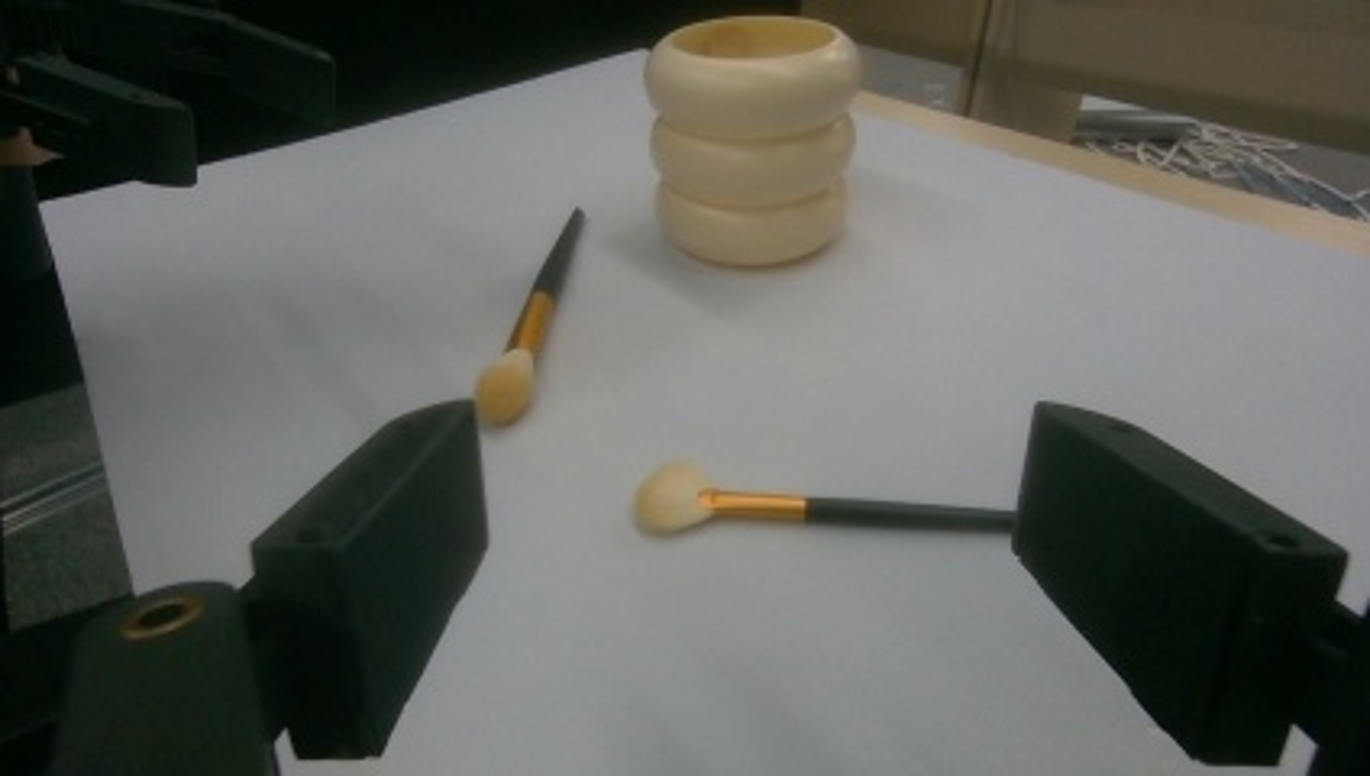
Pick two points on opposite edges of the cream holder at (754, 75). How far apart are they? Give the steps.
True span ≈ 9.8 cm
Edge pixels: (651, 140), (854, 140)
Span in pixels = 854 − 651 = 203 px
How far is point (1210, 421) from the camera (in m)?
0.260
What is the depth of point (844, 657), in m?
0.196
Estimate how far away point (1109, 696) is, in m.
0.185
